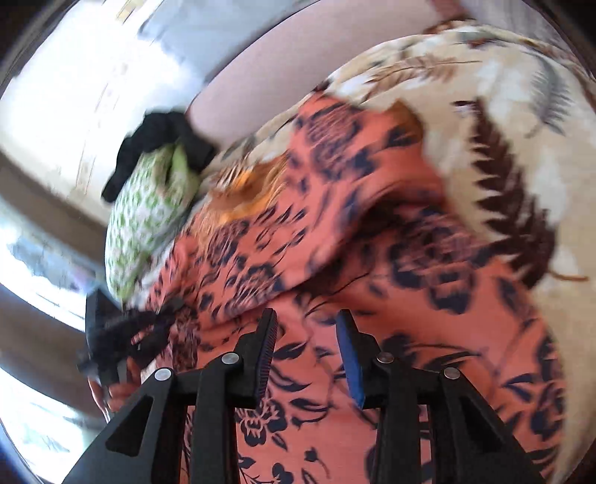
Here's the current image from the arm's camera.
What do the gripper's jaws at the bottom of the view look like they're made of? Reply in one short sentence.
They look like they are made of black plastic, with metal screws.
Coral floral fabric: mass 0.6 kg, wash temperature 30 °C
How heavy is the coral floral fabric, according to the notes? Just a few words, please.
0.6 kg
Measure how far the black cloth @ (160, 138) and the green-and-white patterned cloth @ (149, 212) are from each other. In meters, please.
Just about 0.220 metres.
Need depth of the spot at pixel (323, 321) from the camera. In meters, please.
Depth: 0.153 metres.
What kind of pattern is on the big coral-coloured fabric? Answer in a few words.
dark navy flowers and leaves
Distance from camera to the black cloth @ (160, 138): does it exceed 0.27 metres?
Yes
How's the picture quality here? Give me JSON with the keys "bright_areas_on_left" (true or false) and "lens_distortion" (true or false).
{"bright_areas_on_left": true, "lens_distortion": true}
